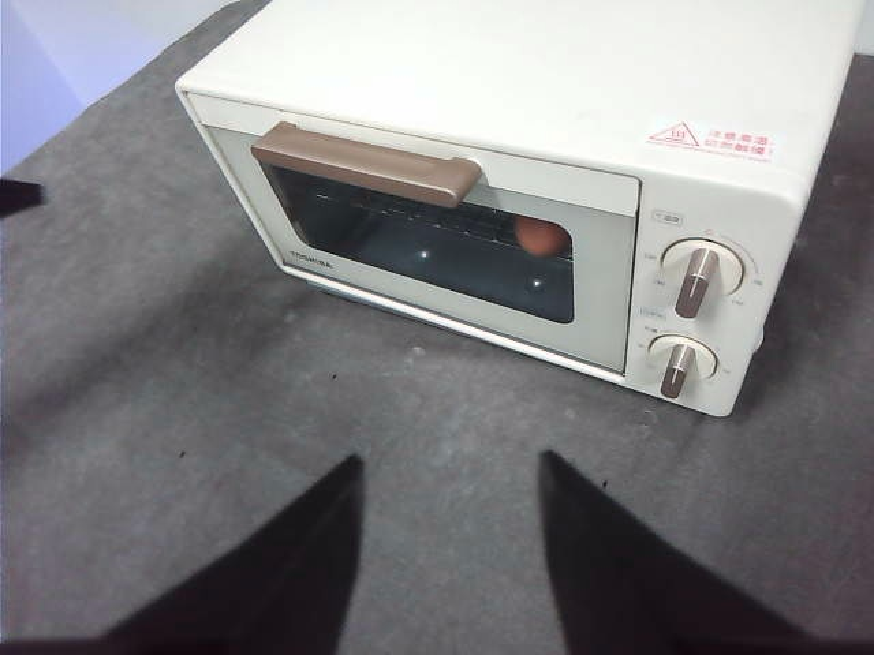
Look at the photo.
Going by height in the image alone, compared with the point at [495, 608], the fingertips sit higher.
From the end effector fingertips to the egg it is 10.0 inches.
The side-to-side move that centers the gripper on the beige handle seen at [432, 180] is 0.3 inches to the left.
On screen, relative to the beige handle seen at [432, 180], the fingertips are lower.
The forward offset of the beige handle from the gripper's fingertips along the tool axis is 8.1 inches.
